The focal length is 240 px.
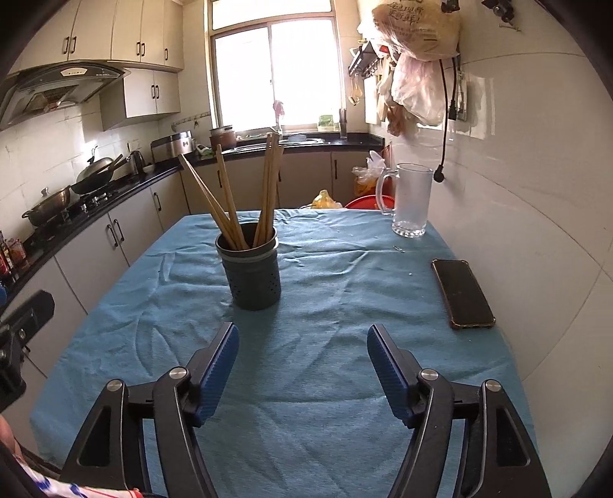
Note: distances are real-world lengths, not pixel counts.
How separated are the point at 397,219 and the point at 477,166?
0.266 m

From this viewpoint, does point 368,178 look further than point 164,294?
Yes

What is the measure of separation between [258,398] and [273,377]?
0.100 feet

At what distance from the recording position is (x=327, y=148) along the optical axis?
1.344 meters

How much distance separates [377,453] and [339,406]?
6.7 centimetres

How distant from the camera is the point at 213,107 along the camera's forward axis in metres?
1.675

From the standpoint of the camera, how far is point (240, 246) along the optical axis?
31.2 cm

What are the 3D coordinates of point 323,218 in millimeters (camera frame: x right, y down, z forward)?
(51, -114, 571)

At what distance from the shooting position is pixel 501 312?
359 millimetres

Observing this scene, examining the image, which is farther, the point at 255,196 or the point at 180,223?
the point at 255,196

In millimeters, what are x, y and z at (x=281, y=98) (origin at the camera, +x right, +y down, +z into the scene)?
(-180, -1451, 1670)

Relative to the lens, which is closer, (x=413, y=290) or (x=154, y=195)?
(x=413, y=290)

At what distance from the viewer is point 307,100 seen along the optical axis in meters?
1.669

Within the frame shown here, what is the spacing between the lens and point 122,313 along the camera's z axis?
32.1cm

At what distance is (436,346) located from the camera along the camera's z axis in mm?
251

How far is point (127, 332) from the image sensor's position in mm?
286

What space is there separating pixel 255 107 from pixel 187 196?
39.43 inches

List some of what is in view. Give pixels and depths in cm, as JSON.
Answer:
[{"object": "phone", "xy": [462, 293], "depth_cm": 30.9}, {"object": "dark holder", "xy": [252, 268], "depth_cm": 28.7}, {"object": "blue cloth", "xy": [306, 383], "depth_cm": 23.3}]
